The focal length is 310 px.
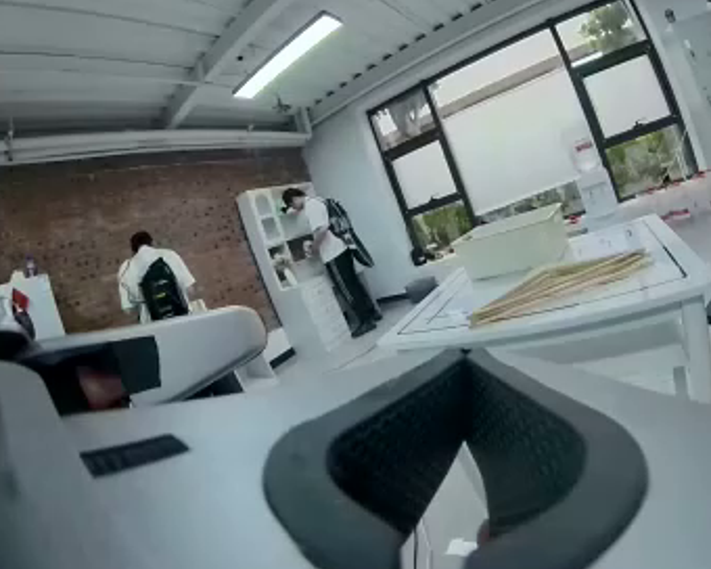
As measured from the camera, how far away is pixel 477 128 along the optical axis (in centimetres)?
318.9

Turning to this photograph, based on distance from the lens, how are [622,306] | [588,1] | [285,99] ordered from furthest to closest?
[285,99] → [588,1] → [622,306]

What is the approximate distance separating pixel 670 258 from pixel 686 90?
9.023 ft

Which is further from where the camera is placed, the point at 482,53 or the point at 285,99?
the point at 285,99

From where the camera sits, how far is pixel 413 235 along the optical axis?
4.255 m

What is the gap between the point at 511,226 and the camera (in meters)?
1.101

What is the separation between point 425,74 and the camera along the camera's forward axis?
125.68 inches

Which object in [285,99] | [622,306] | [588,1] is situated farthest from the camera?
[285,99]

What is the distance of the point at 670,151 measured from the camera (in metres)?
1.946

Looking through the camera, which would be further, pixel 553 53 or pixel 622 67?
pixel 553 53

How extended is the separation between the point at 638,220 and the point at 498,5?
9.809ft

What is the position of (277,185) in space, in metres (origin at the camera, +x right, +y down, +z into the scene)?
(-1.095, -1.276, 4.288)

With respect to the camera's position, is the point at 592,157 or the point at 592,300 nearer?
the point at 592,300

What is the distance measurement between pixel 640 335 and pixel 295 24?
123.65 inches

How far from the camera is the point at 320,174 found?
4.600 metres

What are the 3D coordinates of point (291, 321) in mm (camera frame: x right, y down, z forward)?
(-731, 423, 3914)

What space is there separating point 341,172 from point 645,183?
152.52 inches

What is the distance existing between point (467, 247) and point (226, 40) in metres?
2.509

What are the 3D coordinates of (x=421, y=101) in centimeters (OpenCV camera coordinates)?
(72.1, -227.7, 350.0)

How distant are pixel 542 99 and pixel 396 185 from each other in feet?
7.269

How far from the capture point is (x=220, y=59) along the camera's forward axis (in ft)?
7.255

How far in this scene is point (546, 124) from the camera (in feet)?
8.755

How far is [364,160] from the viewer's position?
4058mm
